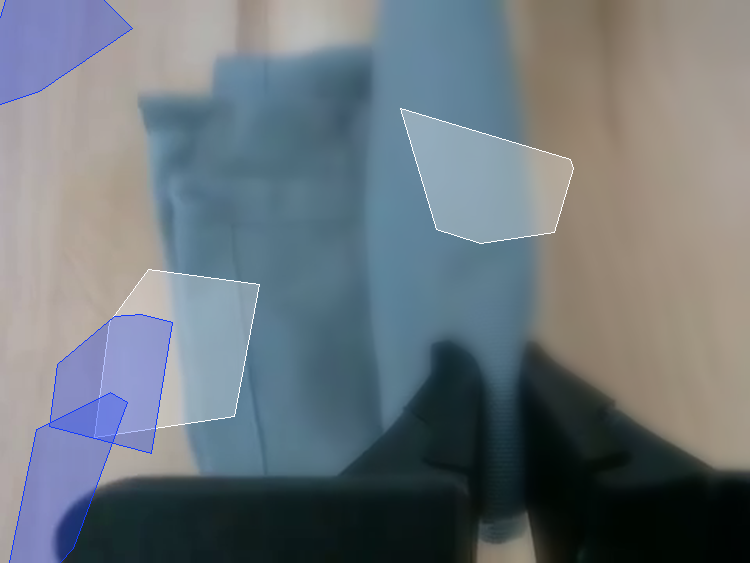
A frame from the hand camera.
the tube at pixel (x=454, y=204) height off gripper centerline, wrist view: 3.5 centimeters up
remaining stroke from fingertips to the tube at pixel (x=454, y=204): 1.0 centimeters
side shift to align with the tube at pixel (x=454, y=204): 0.8 centimeters left
